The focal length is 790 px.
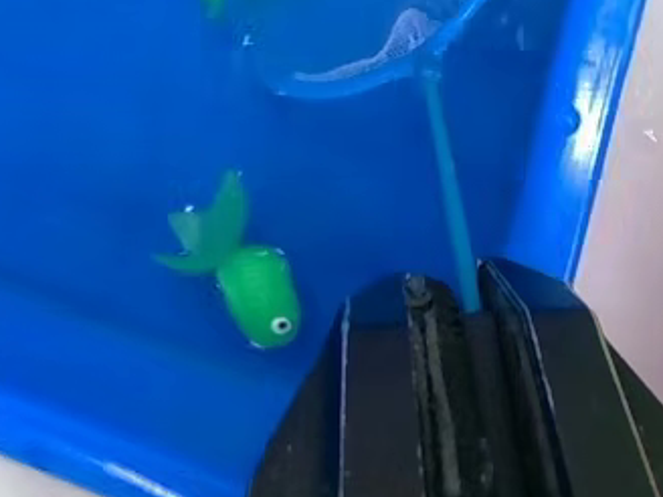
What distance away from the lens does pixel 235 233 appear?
0.171 m

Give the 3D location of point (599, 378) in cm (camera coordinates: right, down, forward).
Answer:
(2.3, 1.1, 6.6)

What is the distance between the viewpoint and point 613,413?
63 mm

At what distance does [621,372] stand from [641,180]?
0.380 feet

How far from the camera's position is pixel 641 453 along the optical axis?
60mm

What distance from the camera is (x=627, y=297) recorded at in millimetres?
172

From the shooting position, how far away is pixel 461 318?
79 mm

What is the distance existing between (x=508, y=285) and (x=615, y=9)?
4.6 centimetres

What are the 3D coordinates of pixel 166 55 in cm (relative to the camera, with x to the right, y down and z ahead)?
(-3.7, -4.3, 18.3)

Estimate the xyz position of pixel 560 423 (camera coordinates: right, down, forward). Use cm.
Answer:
(1.8, 1.4, 6.1)

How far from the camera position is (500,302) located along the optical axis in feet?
0.257

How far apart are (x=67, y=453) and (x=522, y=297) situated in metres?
0.078

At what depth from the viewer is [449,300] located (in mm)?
82

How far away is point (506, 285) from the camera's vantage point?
0.263ft

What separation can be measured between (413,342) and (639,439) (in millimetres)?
22

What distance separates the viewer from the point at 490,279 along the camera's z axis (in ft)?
0.276
